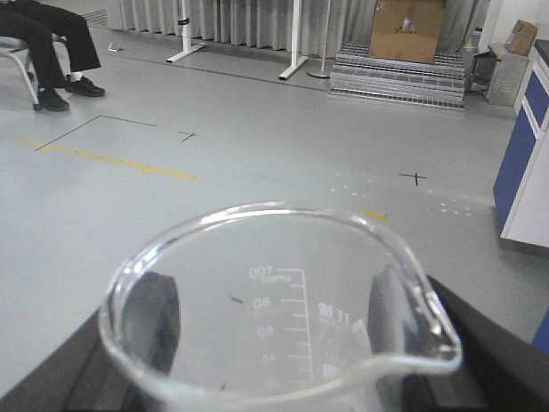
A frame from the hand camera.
- point (342,172) / point (195,383) distance (m): 2.26
- est. distance point (19,150) to point (512,179) (m): 2.42
- point (500,91) ↔ point (222,120) distance (m): 2.08
- point (407,171) camera range (m): 2.38
- point (222,120) observed depth (m): 2.86
- viewer distance to point (19,150) (m): 2.40
- camera range to point (500,91) (m): 3.25
- depth order point (342,172) vs point (195,383) - farther: point (342,172)
